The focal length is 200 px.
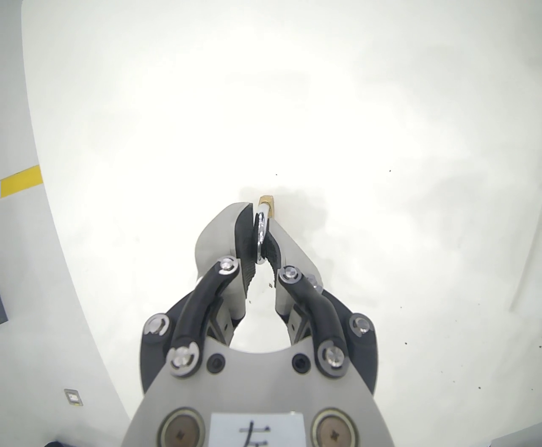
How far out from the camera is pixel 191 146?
16.6 cm

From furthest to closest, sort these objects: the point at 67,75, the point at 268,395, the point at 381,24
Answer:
the point at 67,75 > the point at 381,24 > the point at 268,395

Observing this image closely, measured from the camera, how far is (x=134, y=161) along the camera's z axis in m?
0.173

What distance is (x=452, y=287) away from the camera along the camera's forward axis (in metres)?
0.163

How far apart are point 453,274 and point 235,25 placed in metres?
0.269

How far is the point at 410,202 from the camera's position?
15.6 centimetres

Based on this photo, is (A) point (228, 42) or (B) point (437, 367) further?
(B) point (437, 367)

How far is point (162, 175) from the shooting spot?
172 millimetres

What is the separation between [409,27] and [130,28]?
8.76 inches

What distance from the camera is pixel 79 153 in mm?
176

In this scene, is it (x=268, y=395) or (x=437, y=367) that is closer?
(x=268, y=395)

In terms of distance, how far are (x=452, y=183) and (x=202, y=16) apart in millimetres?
237

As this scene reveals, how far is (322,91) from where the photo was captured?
150 mm

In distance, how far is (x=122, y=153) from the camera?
17.3cm

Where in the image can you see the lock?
(267, 203)

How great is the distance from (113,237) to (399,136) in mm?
261

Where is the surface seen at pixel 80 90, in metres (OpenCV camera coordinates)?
(-0.163, -0.119, 0.166)

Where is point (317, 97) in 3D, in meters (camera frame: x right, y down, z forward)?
(0.042, -0.096, 0.151)
